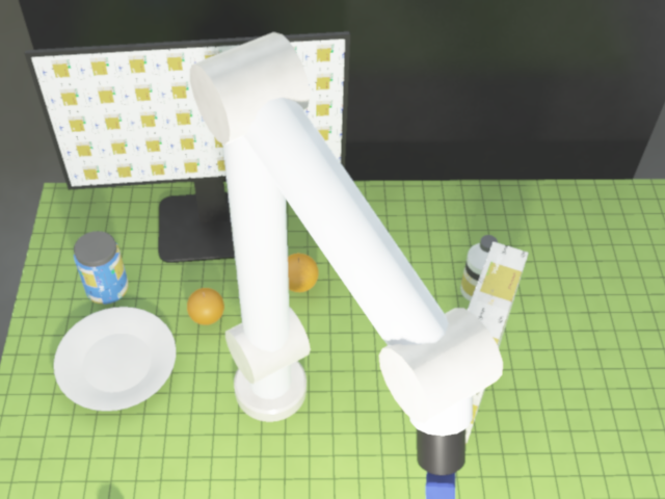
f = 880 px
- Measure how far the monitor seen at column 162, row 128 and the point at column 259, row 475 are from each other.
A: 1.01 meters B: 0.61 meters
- B: 0.61 meters
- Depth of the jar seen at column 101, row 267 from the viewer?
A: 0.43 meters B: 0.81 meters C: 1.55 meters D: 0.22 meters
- C: 1.55 meters
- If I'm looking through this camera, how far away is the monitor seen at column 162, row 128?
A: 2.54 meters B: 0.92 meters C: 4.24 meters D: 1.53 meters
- D: 1.53 meters
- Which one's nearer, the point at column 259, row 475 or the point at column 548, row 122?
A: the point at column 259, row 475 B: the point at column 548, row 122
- A: the point at column 259, row 475
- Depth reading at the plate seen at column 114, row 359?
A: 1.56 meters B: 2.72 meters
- A: 1.56 meters
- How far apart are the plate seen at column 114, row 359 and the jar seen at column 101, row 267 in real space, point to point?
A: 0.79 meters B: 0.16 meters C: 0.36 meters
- B: 0.16 meters
